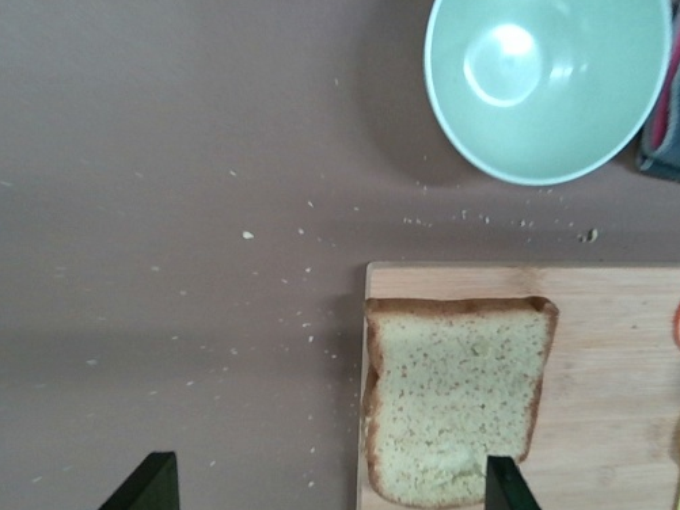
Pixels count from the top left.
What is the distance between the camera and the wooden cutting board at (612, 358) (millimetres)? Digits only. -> 333
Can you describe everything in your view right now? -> A slice of bread lies on a light wooden board at the lower right, and a pale green bowl sits above it at the top right. The rest of the view is mostly a greyish-brown surface scattered with crumbs, with a bit of blue and pink-red material at the right edge. The dark tips of my gripper show at the bottom.
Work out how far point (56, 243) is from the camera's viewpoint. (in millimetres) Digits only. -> 301
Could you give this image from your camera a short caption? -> Bread slice and green bowl on a crumb-covered surface
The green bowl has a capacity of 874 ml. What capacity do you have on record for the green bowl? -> 874 ml
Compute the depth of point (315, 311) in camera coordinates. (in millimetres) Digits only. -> 324
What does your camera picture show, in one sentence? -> It shows a slice of bread on a wooden board beside a pale green bowl, on a greyish-brown surface dotted with crumbs.
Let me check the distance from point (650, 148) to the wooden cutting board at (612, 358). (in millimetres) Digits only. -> 136
